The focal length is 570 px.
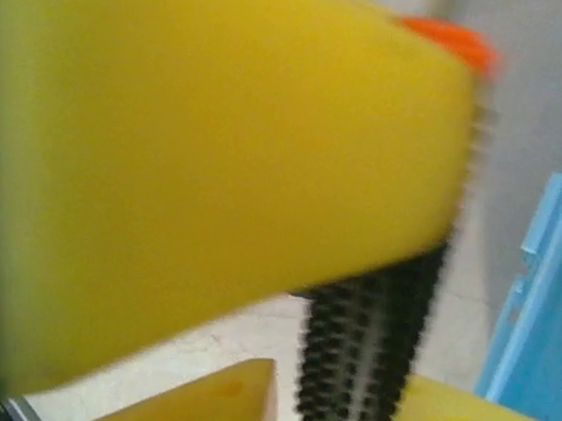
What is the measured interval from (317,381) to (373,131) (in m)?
0.032

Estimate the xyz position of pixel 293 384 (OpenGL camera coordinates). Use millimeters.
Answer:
(8, -103, -342)

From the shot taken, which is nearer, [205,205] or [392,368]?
[205,205]

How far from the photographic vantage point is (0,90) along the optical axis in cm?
3.1

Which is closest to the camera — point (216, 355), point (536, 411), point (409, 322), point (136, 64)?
point (136, 64)

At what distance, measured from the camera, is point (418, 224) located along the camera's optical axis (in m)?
0.051

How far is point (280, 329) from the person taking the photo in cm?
35.1

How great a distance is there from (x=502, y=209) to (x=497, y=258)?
2.5cm

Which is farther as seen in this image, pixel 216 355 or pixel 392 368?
pixel 216 355

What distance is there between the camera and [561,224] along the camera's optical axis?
204 millimetres

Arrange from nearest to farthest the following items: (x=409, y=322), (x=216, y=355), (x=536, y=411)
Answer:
(x=409, y=322)
(x=536, y=411)
(x=216, y=355)

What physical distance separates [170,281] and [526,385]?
270 millimetres

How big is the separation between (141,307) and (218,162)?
1.1 cm

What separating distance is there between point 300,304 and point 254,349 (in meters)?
0.044

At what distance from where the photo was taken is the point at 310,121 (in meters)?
0.040

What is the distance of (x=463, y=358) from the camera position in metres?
0.289

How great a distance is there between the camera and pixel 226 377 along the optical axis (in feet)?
0.277

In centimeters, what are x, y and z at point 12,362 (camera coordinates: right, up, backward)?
(-1.7, -1.0, -3.8)

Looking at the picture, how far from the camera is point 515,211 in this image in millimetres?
282

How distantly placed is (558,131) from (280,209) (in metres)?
0.274

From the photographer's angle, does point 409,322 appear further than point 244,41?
Yes

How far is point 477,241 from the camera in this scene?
291mm

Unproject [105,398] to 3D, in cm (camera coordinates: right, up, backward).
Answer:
(-12.8, -13.7, -42.6)
